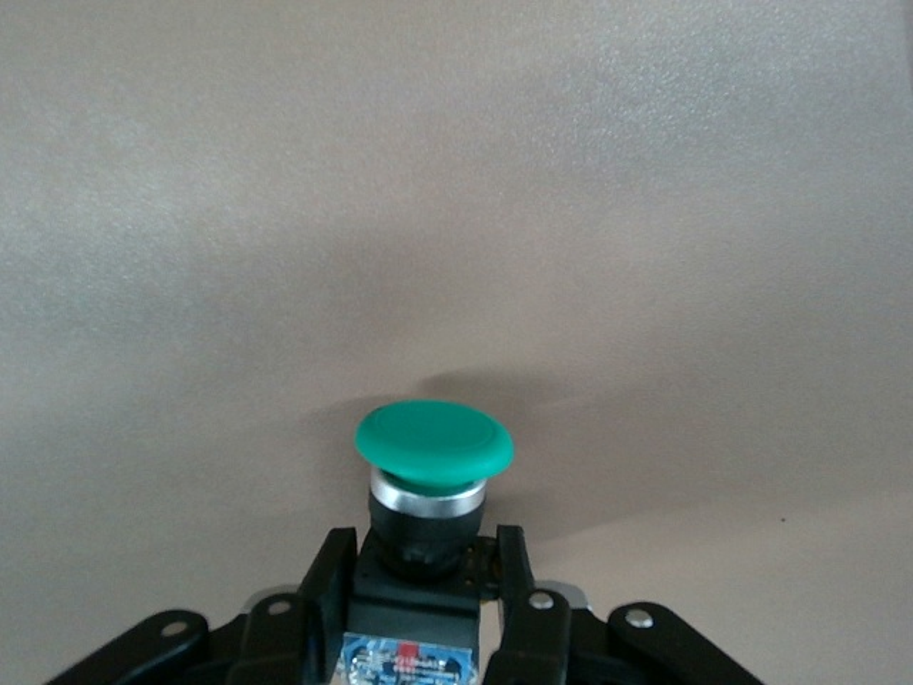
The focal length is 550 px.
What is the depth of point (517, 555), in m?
0.140
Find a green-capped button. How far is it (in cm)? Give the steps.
Pixel: (435, 443)
Endpoints: (355, 443), (511, 443)
Size in the image = 511 − 355 = 156 px
Real size ≈ 3.8 cm
Distance = focal length × real size / size in the image = 550 × 3.8 / 156 = 13.4 cm
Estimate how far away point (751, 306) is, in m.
0.158
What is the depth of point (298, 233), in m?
0.147
